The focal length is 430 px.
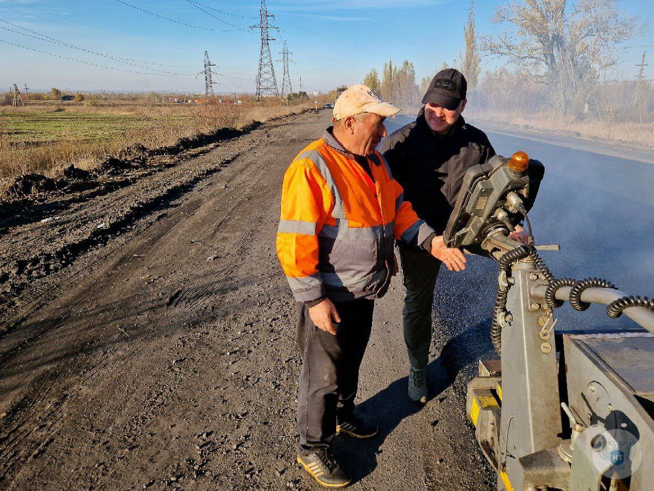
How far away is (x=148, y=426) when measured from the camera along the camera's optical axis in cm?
287

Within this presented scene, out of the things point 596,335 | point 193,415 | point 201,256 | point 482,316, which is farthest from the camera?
point 201,256

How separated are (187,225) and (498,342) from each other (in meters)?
6.19

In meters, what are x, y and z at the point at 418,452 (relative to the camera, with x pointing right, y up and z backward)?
(0.57, -1.30, -2.67)

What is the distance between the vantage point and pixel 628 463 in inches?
50.3

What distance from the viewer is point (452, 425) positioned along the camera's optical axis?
2.88 metres

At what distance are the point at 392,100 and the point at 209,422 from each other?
76971mm

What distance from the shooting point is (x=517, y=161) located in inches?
70.3

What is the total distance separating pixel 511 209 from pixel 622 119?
2953cm

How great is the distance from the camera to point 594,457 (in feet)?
4.42

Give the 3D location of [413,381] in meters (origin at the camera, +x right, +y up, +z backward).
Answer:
(0.64, -1.01, -3.16)

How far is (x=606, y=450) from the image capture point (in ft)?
4.32

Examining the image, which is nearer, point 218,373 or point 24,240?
point 218,373

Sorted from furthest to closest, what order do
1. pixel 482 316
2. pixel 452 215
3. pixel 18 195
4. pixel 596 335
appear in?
pixel 18 195, pixel 482 316, pixel 452 215, pixel 596 335

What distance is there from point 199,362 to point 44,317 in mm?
1898

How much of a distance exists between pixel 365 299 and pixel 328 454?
0.96 metres

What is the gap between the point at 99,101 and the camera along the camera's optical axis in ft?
225

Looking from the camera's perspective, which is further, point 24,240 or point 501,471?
point 24,240

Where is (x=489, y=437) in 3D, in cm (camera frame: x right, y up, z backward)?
(85, -100, -223)

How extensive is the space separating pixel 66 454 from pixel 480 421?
2497 millimetres

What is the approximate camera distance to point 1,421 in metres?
2.92

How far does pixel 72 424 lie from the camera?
289 centimetres

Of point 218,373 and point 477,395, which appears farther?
point 218,373
